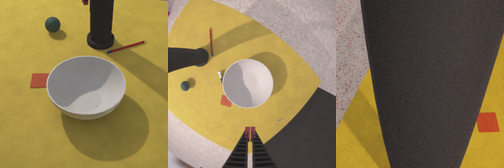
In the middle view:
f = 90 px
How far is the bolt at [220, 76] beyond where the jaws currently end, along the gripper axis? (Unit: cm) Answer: 27.7
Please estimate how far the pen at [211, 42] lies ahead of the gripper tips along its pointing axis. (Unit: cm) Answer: 28.1
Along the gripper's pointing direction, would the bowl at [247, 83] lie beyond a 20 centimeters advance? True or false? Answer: True
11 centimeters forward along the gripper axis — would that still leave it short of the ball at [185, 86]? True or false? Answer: True
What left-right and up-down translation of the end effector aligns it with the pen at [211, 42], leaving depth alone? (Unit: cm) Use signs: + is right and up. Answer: [-17.6, 18.8]
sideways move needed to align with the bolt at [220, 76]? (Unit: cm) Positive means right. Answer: -13.1
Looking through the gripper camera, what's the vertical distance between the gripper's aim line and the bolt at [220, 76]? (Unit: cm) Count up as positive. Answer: 3.2
